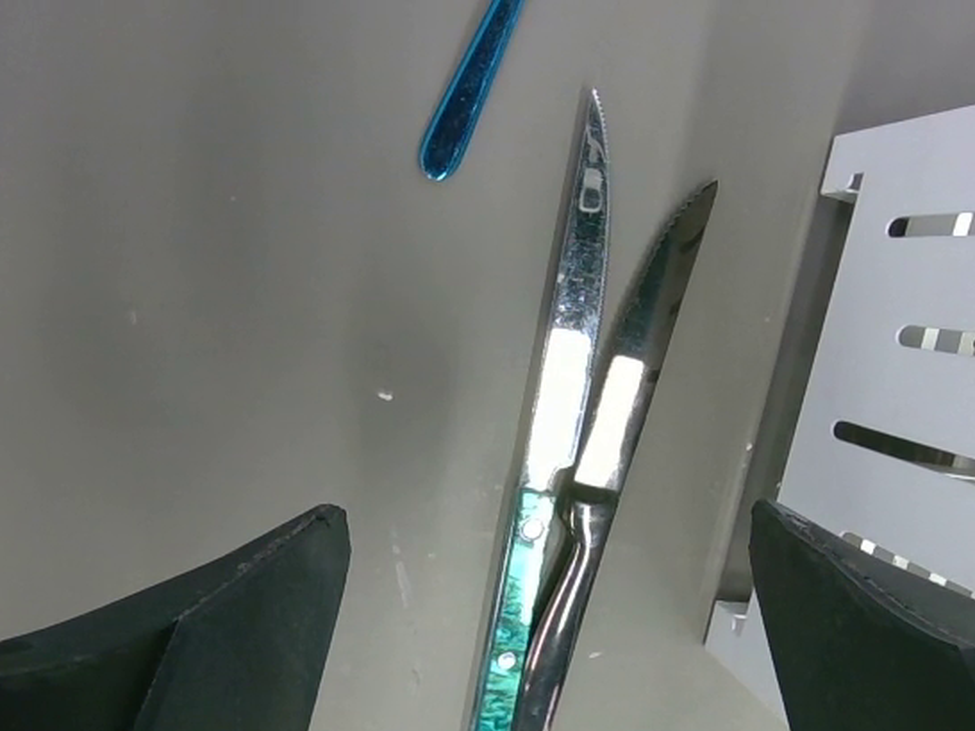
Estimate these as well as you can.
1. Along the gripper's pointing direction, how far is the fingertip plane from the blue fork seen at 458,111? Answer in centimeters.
10.9 centimeters ahead.
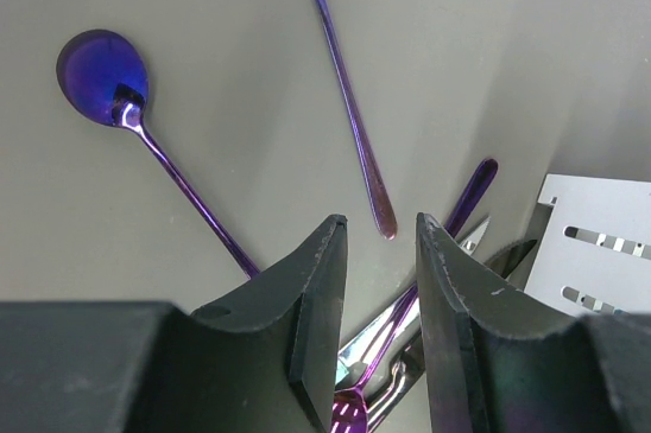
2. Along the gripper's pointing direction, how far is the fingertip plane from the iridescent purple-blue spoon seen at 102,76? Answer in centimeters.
10.0 centimeters ahead.
